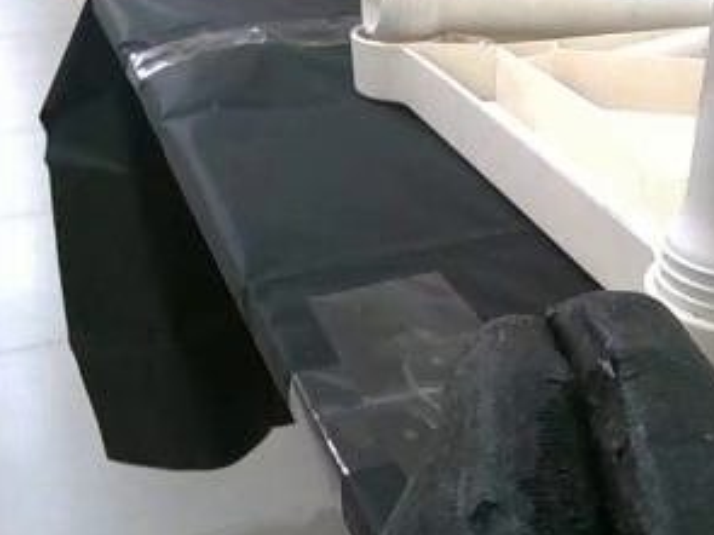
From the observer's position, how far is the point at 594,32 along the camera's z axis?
1.862 ft

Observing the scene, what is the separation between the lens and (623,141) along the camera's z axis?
0.410 meters

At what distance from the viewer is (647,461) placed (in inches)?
2.63

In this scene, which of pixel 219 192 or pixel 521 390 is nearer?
pixel 521 390

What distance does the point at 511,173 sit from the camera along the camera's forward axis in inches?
17.87

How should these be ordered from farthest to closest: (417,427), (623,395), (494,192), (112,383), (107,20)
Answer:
(112,383), (107,20), (494,192), (417,427), (623,395)

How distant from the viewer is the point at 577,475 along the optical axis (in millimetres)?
67

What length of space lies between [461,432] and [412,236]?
1.194 feet

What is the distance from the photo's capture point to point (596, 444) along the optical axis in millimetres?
70

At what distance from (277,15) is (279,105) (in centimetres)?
18.2

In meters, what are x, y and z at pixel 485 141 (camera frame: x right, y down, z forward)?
(0.064, -0.062, 0.477)

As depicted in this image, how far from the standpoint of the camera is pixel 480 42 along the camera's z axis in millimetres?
552

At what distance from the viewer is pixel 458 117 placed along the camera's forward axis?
50.7 cm

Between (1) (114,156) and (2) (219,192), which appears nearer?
(2) (219,192)

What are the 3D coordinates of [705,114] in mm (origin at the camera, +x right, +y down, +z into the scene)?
(105, -46, 283)

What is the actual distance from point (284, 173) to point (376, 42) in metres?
0.126

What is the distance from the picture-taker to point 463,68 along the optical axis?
1.780 feet

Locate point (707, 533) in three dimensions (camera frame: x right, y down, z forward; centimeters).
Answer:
(2.3, 1.8, 6.3)

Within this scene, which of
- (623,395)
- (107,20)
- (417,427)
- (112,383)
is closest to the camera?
(623,395)

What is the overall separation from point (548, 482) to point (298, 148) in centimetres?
47.2

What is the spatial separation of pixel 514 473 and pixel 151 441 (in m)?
1.063

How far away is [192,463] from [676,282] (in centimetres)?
87.7

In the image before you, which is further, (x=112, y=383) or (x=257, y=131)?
(x=112, y=383)
